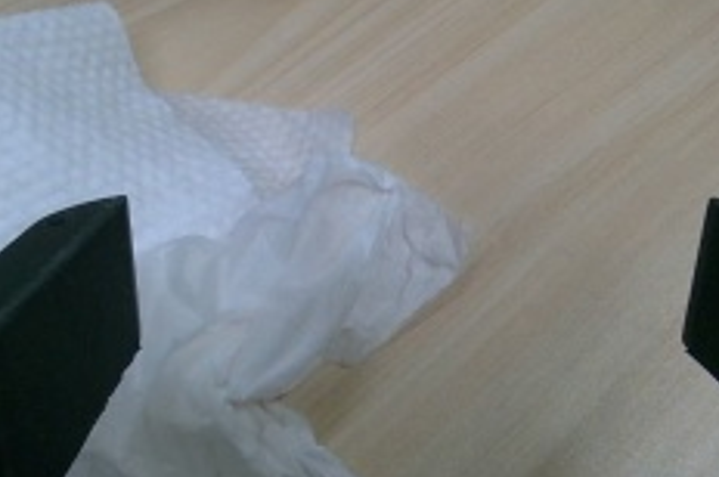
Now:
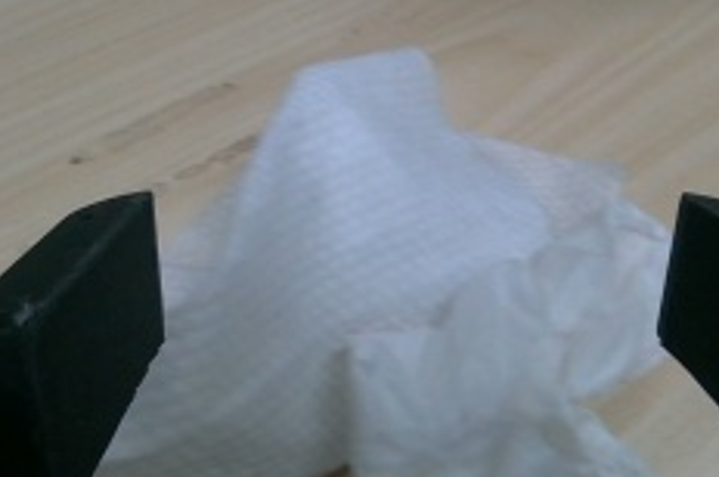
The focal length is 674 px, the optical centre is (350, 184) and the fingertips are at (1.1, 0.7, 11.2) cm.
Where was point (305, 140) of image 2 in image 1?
out of view
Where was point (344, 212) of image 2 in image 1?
out of view
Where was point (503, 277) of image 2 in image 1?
[166, 260]
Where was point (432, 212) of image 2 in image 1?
[87, 190]
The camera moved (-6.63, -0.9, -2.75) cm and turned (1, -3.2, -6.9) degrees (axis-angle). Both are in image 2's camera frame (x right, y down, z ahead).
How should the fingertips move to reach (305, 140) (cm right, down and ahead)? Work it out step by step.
Same point in image 1: out of view, so can't triangulate
Estimated depth ≈ 15.9 cm
Right of the camera = (x − centre x) × depth / focal length = (305 − 350) × 15.9 / 674 = -1.1 cm
Down from the camera = (y − centre y) × depth / focal length = (140 − 184) × 15.9 / 674 = -1.0 cm
Offset = (right, down, depth) − fingertips = (-1.1, -1.0, 15.9) − (1.1, 0.7, 11.2) = (-2.2, -1.7, 4.7) cm
If I closed now, would that point be between the fingertips? no
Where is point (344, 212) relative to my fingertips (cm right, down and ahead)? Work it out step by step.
Same point in image 1: out of view, so can't triangulate
Estimated depth ≈ 16.0 cm
Right of the camera = (x − centre x) × depth / focal length = (344 − 350) × 16.0 / 674 = -0.1 cm
Down from the camera = (y − centre y) × depth / focal length = (212 − 184) × 16.0 / 674 = 0.7 cm
Offset = (right, down, depth) − fingertips = (-0.1, 0.7, 16.0) − (1.1, 0.7, 11.2) = (-1.2, 0.0, 4.8) cm
If I closed now, would that point be between the fingertips? no
